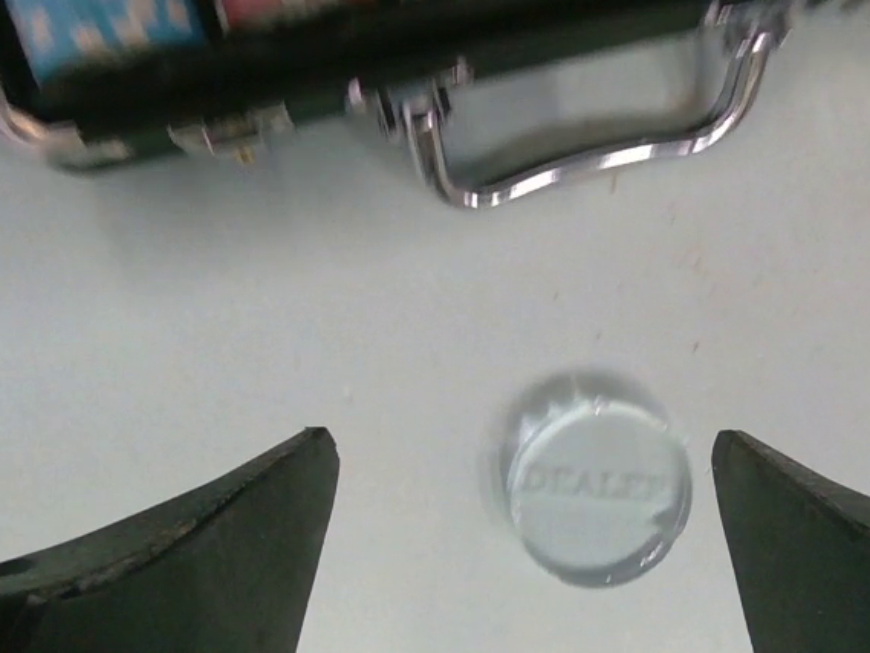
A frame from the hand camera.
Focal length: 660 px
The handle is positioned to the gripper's left.
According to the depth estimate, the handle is 0.174 meters from the camera.
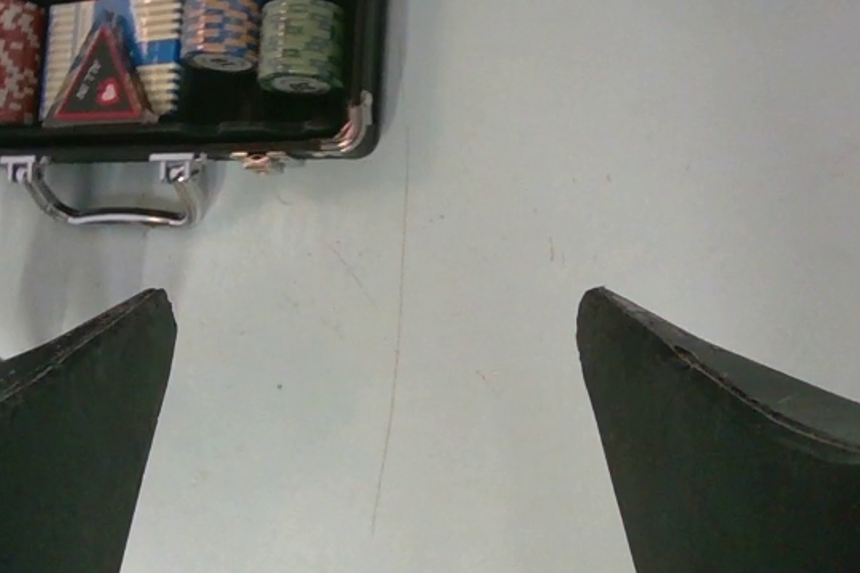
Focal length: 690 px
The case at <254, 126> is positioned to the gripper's left.
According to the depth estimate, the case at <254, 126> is 0.306 meters from the camera.
